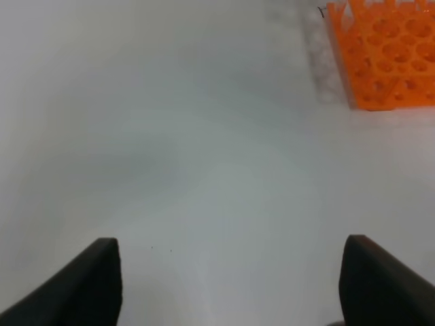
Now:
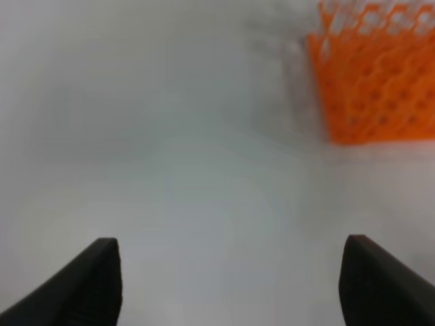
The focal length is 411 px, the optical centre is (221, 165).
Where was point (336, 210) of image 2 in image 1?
[363, 178]
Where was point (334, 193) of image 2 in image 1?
[361, 161]
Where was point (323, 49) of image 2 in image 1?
[345, 15]
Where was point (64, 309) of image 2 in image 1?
on the gripper
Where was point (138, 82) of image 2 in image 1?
[155, 54]
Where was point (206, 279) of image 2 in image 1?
[229, 247]
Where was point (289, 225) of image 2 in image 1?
[314, 193]
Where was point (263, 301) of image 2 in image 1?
[289, 269]
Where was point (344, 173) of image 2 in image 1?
[371, 140]
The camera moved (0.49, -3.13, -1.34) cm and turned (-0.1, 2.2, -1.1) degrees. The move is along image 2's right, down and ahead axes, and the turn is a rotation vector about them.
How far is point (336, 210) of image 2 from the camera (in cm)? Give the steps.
In image 1: (363, 178)
Lens distortion: small
Without the rotation = (363, 178) rotated by (0.1, -2.2, 1.1) degrees = (345, 180)
Parallax in y = 180 - 210 = -30 px
Pixels from centre = 180 - 165 = 15 px
Depth = (focal length * move down - pixels from centre * move ahead) / parallax = (411 * (-3.13) - 15 * (-1.34)) / (-30) = (-1286.43 - (-20.1)) / (-30) = -1266.33 / (-30) = 42.2 cm
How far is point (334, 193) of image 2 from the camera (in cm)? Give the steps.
In image 1: (361, 161)
Lens distortion: small
Without the rotation = (361, 161) rotated by (0.1, -2.2, 1.1) degrees = (344, 163)
Parallax in y = 163 - 193 = -30 px
Pixels from centre = 163 - 165 = -2 px
Depth = (focal length * move down - pixels from centre * move ahead) / parallax = (411 * (-3.13) - (-2) * (-1.34)) / (-30) = (-1286.43 - 2.68) / (-30) = -1289.11 / (-30) = 43.0 cm
